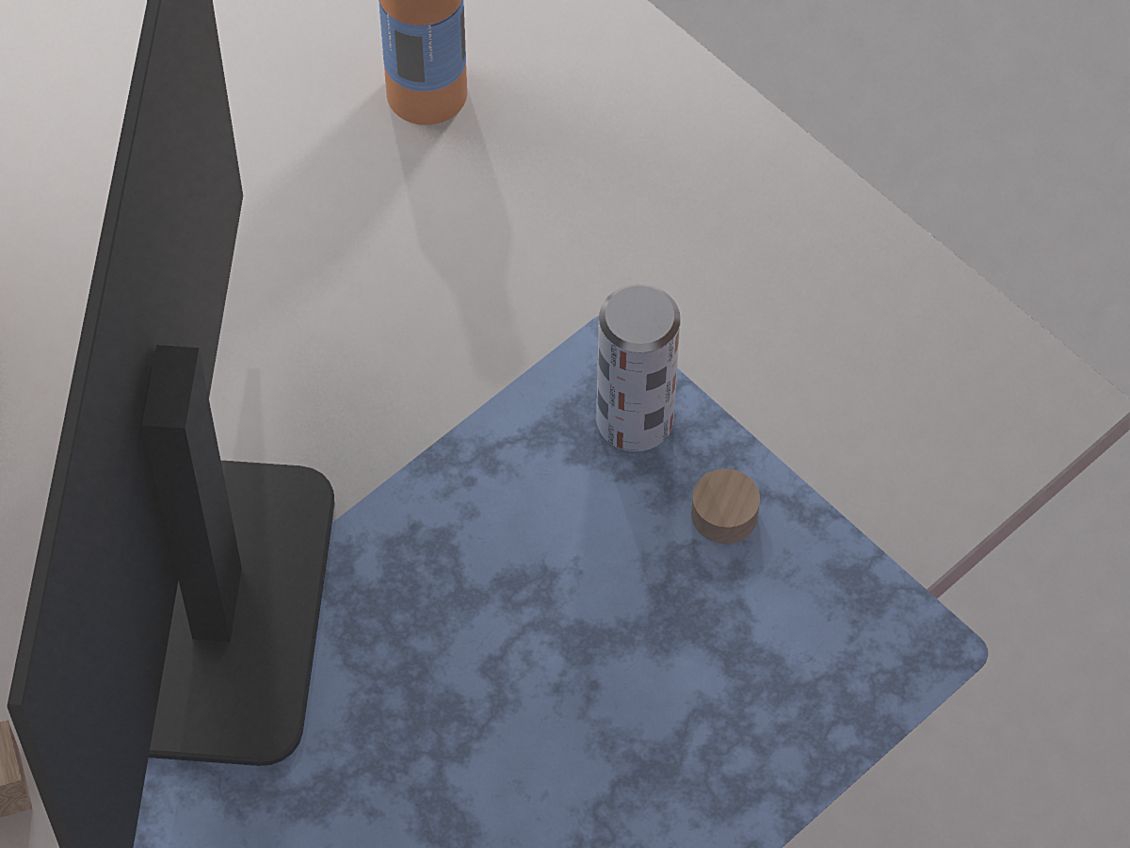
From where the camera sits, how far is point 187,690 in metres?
1.863

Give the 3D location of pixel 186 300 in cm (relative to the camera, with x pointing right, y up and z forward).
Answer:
(-23.4, 7.7, 178.1)

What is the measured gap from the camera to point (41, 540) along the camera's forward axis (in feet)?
4.746

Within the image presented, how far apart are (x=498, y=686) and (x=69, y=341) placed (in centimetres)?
40.5

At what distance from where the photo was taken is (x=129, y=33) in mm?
2158

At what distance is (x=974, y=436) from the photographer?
1.978 metres

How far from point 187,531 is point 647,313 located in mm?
334

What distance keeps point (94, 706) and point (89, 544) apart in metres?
0.101

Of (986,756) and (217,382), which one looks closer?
(217,382)

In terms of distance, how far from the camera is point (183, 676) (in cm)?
186.8

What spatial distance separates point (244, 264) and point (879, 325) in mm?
452

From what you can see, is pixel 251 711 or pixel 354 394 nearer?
pixel 251 711

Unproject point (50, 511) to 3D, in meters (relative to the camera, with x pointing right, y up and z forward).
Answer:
(-0.260, -0.044, 1.455)

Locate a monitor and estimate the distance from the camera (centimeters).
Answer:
(162, 488), 171.3 centimeters

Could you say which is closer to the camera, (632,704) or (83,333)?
(83,333)

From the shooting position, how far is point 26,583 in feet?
6.286

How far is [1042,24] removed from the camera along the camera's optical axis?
3.153 meters

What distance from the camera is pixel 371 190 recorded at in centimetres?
208.3
